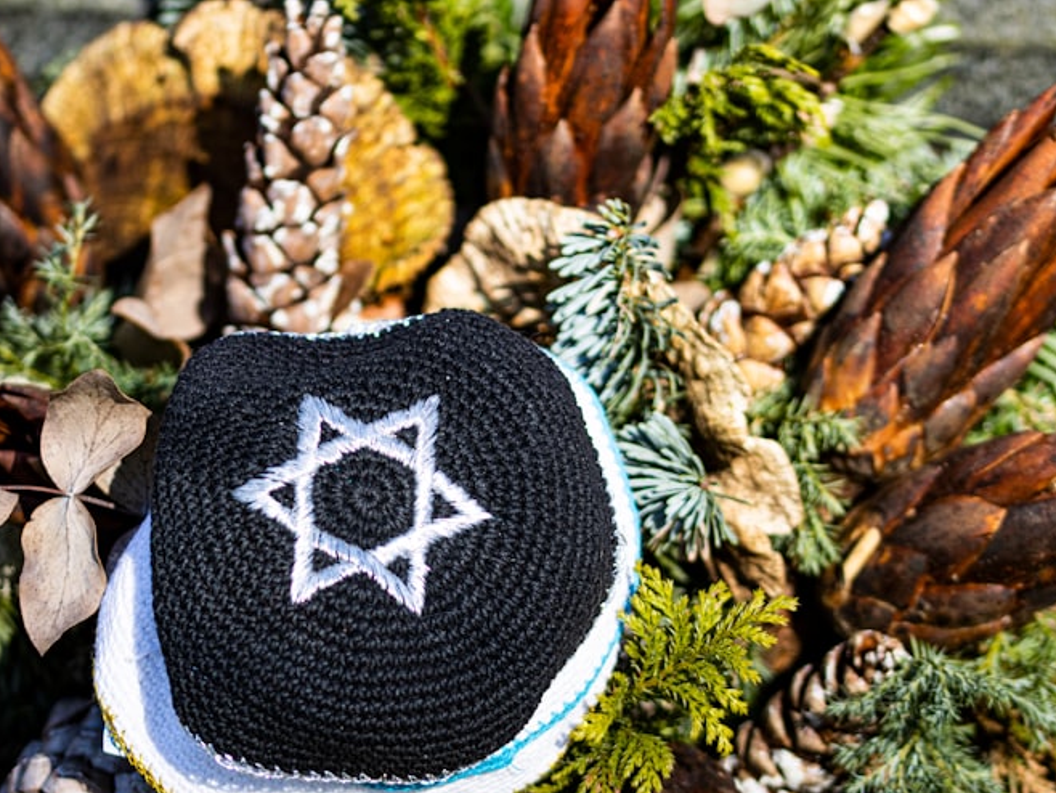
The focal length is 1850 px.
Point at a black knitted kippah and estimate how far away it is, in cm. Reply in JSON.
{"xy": [373, 546], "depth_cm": 53.1}
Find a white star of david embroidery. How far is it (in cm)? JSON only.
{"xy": [347, 551], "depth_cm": 53.1}
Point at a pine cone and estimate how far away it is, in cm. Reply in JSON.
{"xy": [971, 284], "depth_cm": 60.9}
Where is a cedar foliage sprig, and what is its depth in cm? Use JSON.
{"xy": [658, 699], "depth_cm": 60.3}
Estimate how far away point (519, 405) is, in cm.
54.9
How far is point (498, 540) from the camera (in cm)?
53.2
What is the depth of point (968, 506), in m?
0.593
